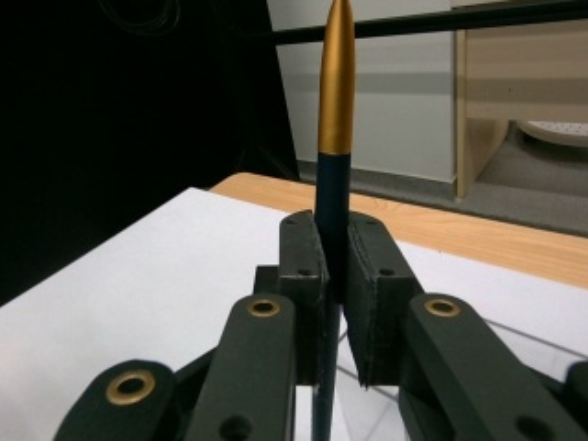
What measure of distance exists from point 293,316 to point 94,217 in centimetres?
119.7

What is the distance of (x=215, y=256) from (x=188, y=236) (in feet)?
0.231

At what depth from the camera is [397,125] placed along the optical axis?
1.474m

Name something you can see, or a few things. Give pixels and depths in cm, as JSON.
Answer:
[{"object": "upright pen", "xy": [337, 149], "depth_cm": 9.1}]

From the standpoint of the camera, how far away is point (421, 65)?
1.309m

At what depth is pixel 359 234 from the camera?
9.5cm

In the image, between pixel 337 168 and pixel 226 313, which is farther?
pixel 226 313

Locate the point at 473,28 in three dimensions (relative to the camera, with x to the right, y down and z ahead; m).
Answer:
(0.401, -0.430, 0.889)

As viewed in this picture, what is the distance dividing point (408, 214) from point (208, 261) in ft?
0.803

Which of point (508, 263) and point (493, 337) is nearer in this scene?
point (493, 337)

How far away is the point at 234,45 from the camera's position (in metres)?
1.316

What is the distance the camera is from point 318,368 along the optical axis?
82 millimetres

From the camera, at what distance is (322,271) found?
0.079 m

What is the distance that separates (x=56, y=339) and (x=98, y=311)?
4.5 cm

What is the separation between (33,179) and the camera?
98.4 cm

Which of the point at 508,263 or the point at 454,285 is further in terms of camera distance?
the point at 508,263

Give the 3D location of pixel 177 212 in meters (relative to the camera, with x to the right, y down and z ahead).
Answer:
(-0.168, -0.012, 0.576)

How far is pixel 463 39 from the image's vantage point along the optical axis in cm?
121.0
